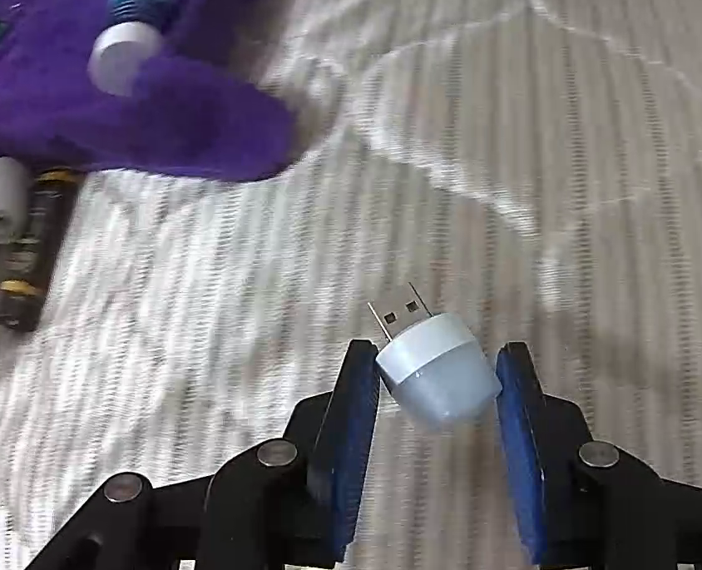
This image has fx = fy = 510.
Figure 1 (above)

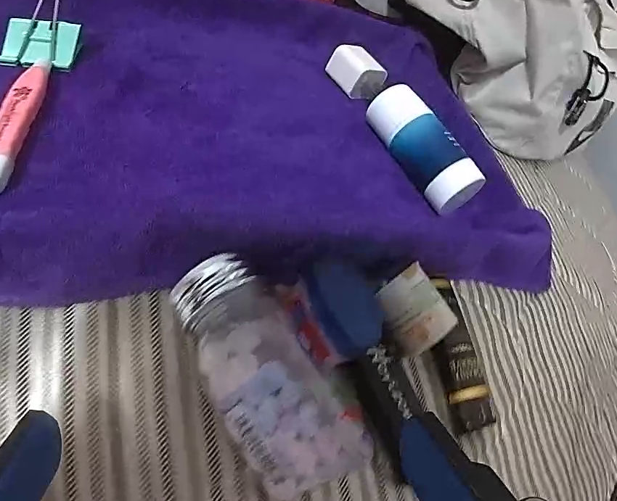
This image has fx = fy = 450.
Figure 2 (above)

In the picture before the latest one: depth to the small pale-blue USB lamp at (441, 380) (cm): 10.5
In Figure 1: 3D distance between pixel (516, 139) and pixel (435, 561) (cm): 14.6
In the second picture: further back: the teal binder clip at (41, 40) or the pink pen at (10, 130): teal binder clip
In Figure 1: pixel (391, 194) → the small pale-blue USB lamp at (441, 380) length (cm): 9.0
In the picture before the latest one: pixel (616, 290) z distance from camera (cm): 14.7
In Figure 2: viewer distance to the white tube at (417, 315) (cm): 17.7
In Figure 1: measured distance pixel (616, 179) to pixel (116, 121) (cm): 18.9
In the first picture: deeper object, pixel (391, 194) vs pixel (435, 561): pixel (391, 194)
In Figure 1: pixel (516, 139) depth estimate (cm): 17.6
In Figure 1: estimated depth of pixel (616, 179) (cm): 16.1
